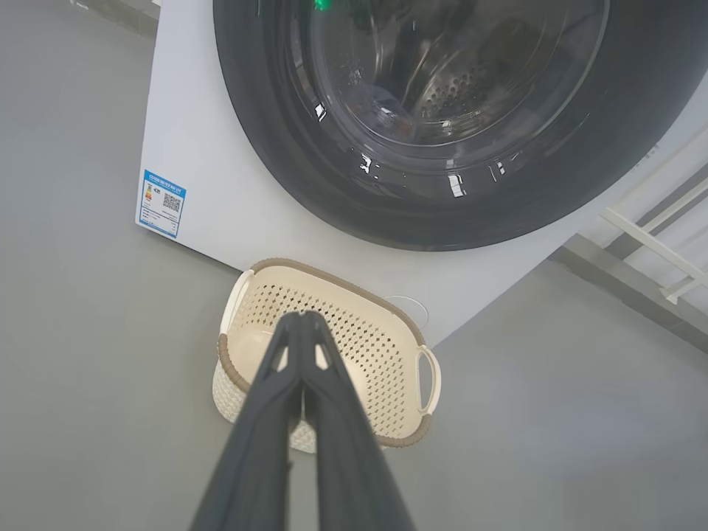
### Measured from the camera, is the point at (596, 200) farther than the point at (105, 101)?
No

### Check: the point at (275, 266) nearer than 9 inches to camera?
No

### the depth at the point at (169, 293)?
20.2 inches

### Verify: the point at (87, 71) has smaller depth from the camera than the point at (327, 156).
No

